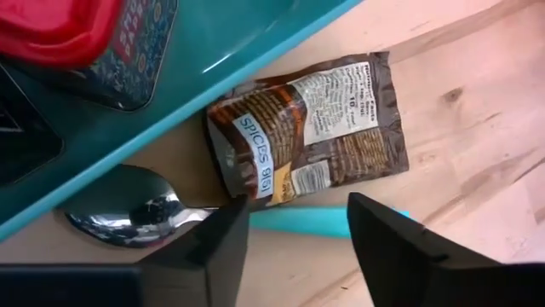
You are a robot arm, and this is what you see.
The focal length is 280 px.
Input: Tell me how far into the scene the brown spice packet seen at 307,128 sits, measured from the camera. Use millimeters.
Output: approximately 140 millimeters
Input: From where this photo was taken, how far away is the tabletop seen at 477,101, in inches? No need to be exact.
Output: approximately 8 inches
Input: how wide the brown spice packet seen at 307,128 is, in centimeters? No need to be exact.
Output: approximately 6 centimeters
